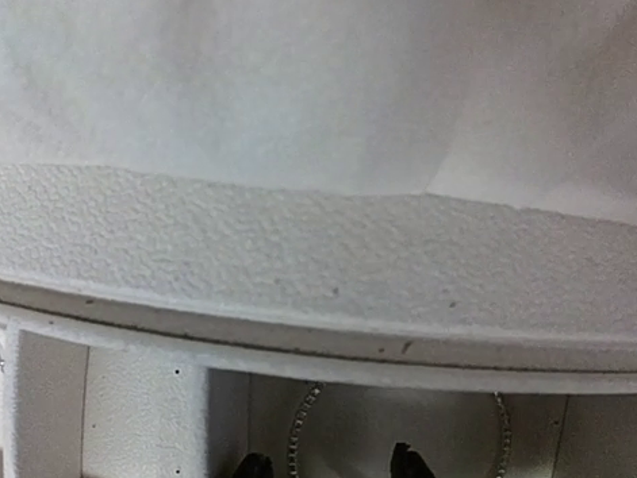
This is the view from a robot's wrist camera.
Along the viewing direction, how far away is the spot at (465, 453)? A rough figure will do.
=> 4 inches.
closer one? the spot at (83, 415) / the spot at (587, 467)
=> The spot at (587, 467).
What's the distance to the spot at (532, 404) from the camera position? A rough figure will do.
=> 4 inches.
